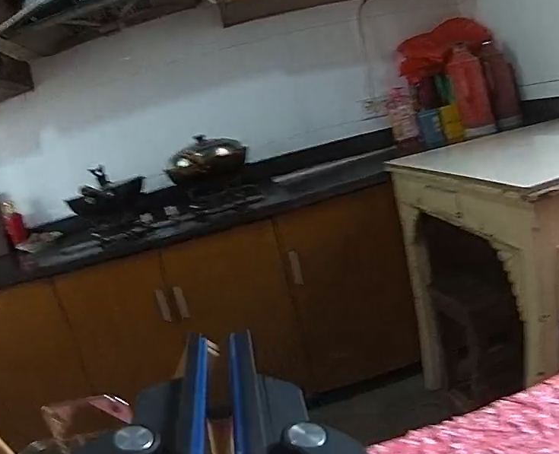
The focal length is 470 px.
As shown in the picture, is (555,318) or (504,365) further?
(504,365)

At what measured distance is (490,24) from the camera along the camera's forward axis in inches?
69.85

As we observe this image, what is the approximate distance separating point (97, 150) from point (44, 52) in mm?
504

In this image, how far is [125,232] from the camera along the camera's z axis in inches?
60.94

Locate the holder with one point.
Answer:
(53, 444)

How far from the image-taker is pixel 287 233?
4.783ft

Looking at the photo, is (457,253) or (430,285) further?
(457,253)

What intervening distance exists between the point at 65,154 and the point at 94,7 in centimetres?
70.4

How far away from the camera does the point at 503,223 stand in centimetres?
78.8

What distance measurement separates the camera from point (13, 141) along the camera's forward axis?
183.2 centimetres

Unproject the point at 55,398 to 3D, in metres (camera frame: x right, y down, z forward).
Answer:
(-0.793, 0.622, 1.462)

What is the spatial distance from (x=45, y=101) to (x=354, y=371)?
5.539 feet

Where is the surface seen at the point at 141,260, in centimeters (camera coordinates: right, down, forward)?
(-42.9, 10.5, 141.8)

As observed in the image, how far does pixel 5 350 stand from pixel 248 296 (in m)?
0.89

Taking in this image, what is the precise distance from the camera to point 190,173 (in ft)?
5.22

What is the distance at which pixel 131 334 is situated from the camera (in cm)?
145.4

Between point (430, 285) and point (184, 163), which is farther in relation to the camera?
point (184, 163)

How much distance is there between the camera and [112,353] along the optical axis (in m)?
1.46
